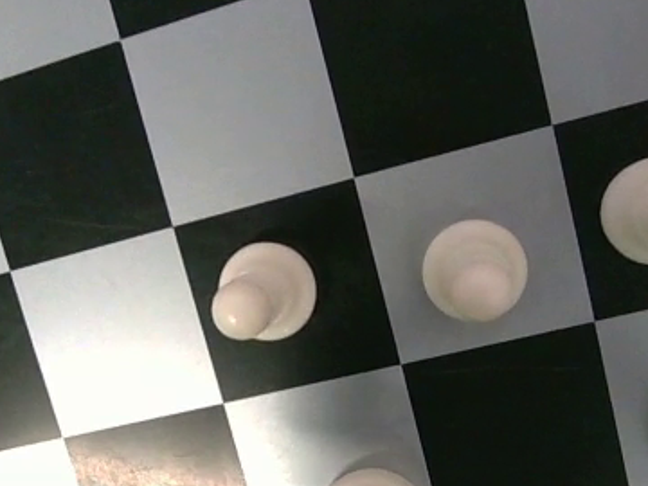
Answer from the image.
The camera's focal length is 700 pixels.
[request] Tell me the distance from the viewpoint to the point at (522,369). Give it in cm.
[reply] 11.3 centimetres
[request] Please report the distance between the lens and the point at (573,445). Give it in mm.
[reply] 113 millimetres
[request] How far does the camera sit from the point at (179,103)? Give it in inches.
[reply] 4.6 inches
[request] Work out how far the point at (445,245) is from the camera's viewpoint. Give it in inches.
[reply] 4.3 inches
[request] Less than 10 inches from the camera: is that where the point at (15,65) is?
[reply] yes
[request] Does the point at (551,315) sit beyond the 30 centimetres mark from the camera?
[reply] no
